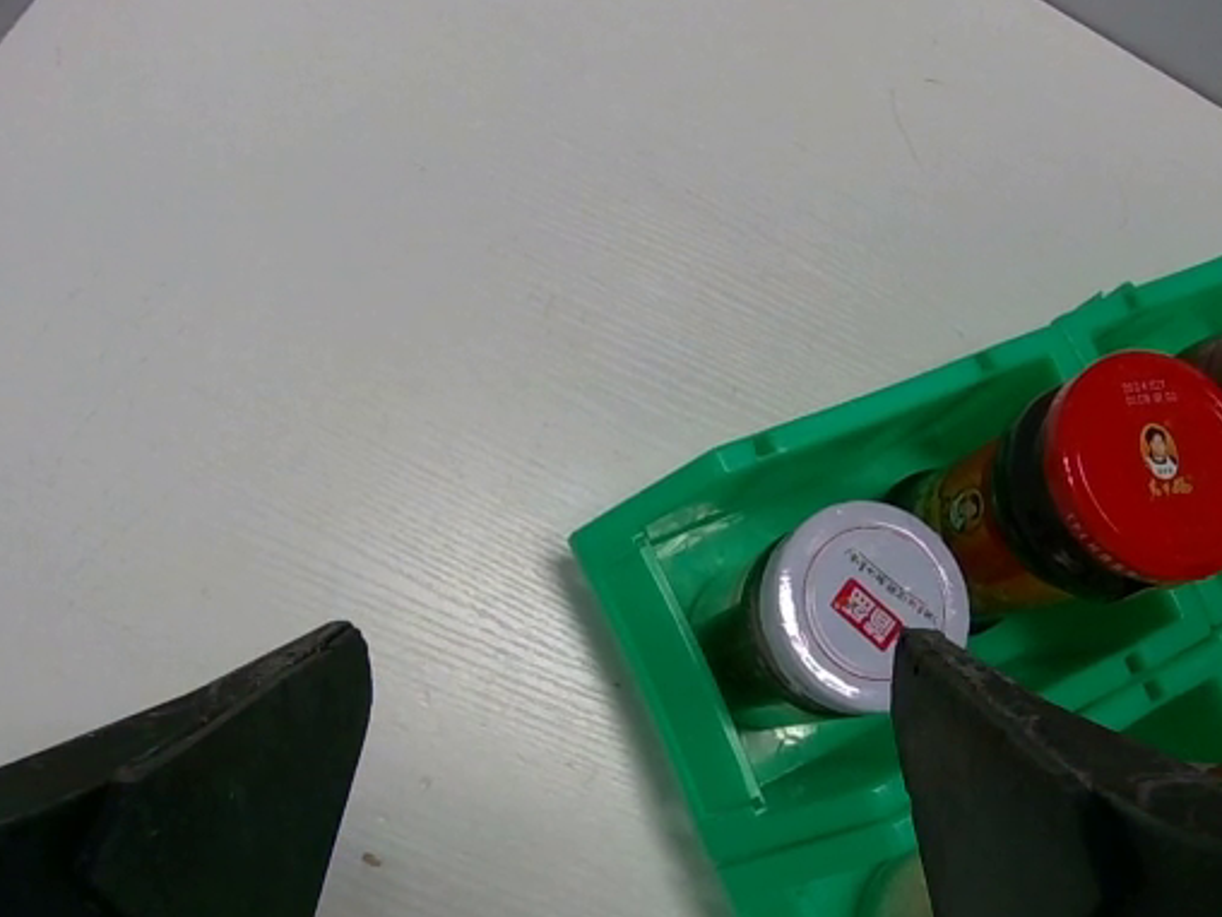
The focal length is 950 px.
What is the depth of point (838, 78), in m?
0.43
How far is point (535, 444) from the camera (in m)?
0.36
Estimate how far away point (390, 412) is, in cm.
34.8
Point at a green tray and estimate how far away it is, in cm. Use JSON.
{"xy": [799, 807], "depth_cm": 28.9}
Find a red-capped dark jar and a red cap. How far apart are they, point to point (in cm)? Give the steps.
Red-capped dark jar: at (1119, 489), depth ≈ 25.1 cm
Red cap: at (1146, 441), depth ≈ 25.6 cm
Difference in the image plane ≈ 1.7 cm
Depth difference = 25.6 − 25.1 = 0.5 cm
Distance = √(difference in the image plane² + depth difference²) = √(1.7² + 0.5²) = 1.8 cm
